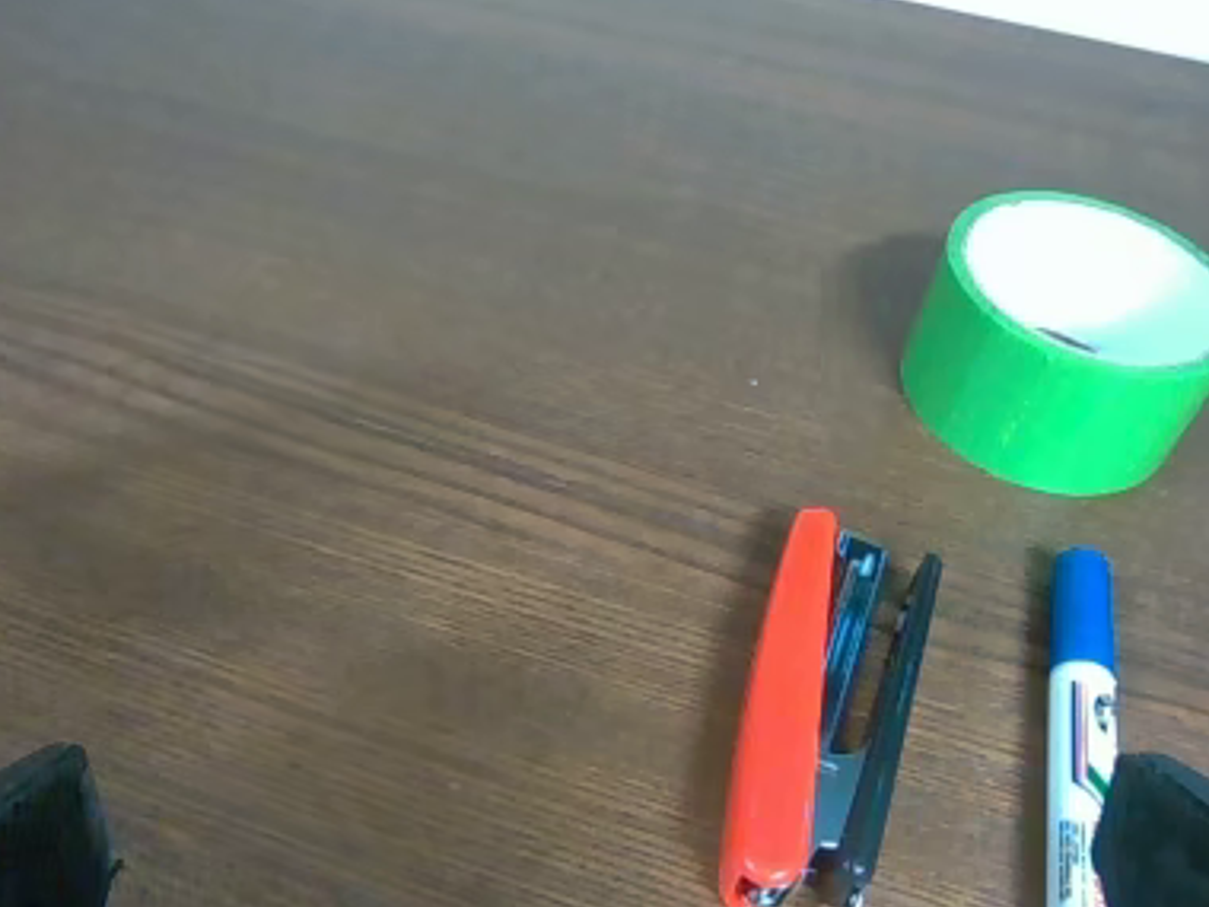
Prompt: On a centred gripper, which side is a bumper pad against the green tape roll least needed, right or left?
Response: Left.

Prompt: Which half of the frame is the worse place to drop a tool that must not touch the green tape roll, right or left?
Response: Right.

